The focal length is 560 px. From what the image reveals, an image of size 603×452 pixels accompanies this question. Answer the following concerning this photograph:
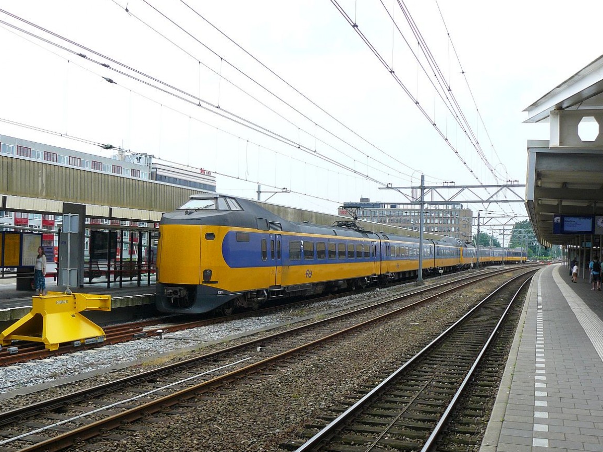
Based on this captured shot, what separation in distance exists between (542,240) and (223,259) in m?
57.1

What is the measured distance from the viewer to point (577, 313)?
17.5 m

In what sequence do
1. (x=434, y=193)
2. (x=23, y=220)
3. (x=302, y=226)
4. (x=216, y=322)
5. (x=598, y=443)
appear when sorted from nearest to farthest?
(x=598, y=443) → (x=216, y=322) → (x=302, y=226) → (x=434, y=193) → (x=23, y=220)

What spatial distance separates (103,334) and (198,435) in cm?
607

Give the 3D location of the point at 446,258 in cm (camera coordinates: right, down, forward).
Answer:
(1305, 288, 5000)

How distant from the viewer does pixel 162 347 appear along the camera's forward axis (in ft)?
37.7

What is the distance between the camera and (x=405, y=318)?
17.2 meters

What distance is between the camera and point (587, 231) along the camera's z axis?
22.4 m

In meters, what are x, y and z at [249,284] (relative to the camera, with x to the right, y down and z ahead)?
(-1.50, 1.67, 15.99)

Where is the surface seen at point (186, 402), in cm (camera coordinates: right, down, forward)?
(-156, 240, 756)

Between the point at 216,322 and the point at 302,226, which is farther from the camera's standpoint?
the point at 302,226

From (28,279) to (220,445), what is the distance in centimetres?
1342

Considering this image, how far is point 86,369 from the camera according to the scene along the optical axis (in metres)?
9.37

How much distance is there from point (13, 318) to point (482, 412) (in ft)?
32.9

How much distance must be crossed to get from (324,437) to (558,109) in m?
9.64

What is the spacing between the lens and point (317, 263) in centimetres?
2085

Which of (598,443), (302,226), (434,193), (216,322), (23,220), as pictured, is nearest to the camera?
(598,443)

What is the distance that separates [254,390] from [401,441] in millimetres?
2714

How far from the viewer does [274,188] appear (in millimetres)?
30287

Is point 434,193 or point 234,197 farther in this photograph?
point 434,193

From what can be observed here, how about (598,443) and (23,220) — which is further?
(23,220)

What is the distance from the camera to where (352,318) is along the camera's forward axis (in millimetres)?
16809

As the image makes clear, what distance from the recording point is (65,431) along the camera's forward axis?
631 cm
